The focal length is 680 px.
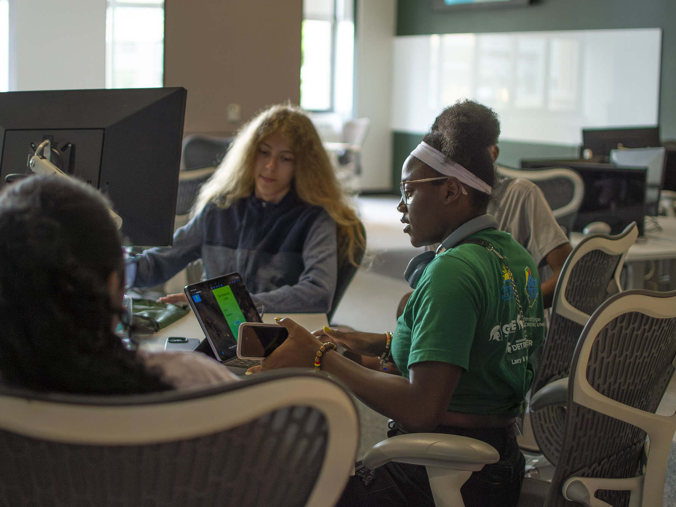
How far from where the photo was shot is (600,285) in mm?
1944

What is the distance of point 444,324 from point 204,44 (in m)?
3.23

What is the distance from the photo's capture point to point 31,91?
1.54m

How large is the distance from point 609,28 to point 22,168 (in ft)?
21.9

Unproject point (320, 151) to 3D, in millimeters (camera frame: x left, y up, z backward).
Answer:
(57, 328, -2177)

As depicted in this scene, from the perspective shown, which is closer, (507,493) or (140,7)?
(507,493)

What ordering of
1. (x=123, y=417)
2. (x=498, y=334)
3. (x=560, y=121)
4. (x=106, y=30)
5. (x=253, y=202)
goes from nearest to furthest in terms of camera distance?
(x=123, y=417) < (x=498, y=334) < (x=253, y=202) < (x=106, y=30) < (x=560, y=121)

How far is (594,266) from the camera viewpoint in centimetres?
186

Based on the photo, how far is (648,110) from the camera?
6521mm

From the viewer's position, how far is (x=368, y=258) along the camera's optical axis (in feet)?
7.43

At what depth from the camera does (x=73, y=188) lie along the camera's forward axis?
69 centimetres

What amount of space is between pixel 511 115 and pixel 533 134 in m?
0.40

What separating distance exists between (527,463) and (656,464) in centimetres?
112

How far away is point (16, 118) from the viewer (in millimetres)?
1552

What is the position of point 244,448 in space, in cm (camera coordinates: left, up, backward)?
(9, -18, -63)

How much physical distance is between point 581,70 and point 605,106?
50 cm

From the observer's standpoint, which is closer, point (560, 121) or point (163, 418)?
point (163, 418)

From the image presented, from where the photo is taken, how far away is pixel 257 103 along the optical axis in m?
4.13

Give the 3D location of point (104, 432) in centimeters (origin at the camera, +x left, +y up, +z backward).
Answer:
(19, -15, -56)

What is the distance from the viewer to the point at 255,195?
218cm

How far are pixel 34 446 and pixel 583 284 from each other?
1.57 m

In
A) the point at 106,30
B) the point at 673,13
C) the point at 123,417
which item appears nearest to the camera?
the point at 123,417

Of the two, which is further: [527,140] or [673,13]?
[527,140]
